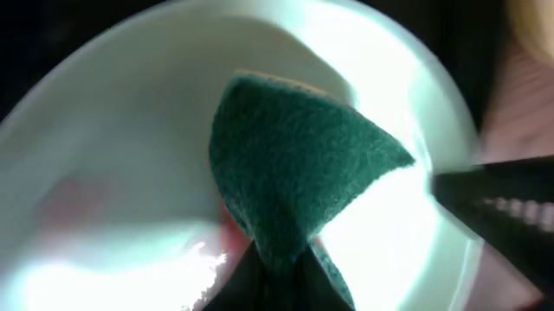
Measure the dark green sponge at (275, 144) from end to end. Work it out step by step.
True size ≈ 4.9 cm
Edge pixels: (226, 90), (338, 213)
Size in pixels = √((338 - 226)² + (213 - 90)²) = 166 px
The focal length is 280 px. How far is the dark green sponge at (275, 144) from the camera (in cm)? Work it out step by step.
Distance from the camera = focal length · true size / size in pixels = 280 · 4.9 / 166 = 8.3 cm
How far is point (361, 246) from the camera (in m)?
0.14
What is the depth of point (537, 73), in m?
0.19
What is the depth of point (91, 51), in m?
0.08
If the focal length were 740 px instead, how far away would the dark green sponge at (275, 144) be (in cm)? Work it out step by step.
Distance from the camera = focal length · true size / size in pixels = 740 · 4.9 / 166 = 21.8 cm
